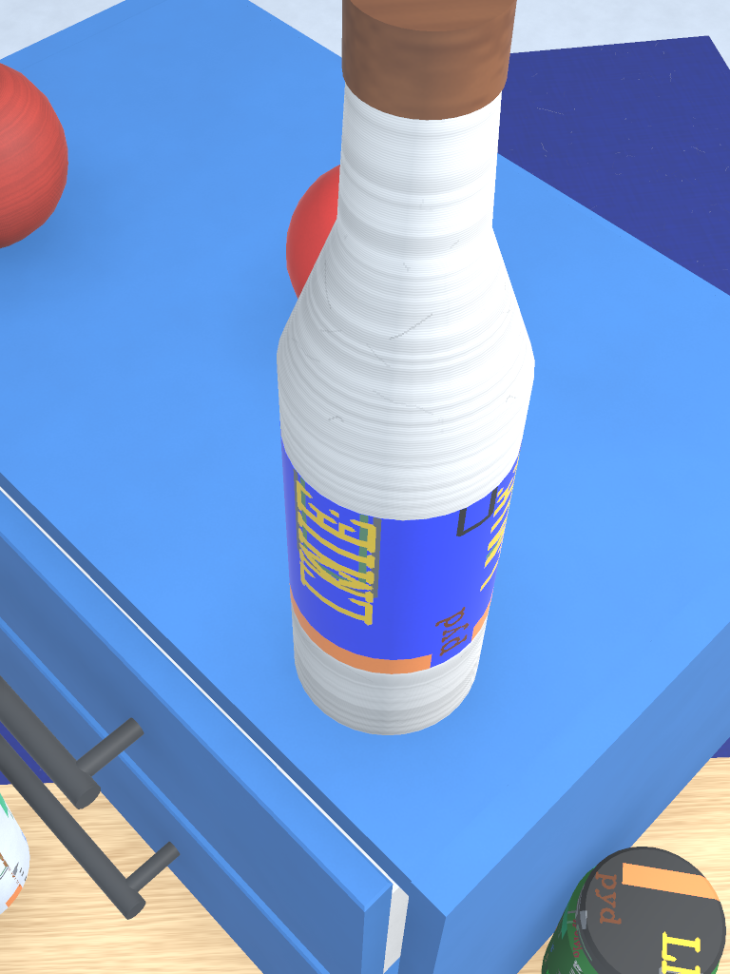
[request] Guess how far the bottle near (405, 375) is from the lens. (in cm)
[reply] 24.8 centimetres
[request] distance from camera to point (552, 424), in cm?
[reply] 44.6 centimetres
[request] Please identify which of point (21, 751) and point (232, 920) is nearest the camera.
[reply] point (232, 920)
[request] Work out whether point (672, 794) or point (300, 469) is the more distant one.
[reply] point (672, 794)
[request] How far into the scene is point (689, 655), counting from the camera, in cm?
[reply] 38.8 centimetres
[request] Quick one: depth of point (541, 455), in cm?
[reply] 43.8 centimetres
